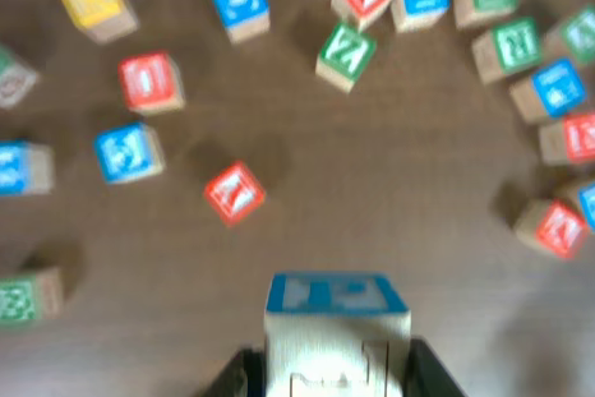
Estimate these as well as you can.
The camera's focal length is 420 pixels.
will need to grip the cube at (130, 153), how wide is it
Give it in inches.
Around 1.5 in across.
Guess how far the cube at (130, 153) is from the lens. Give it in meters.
Approximately 0.274 m.
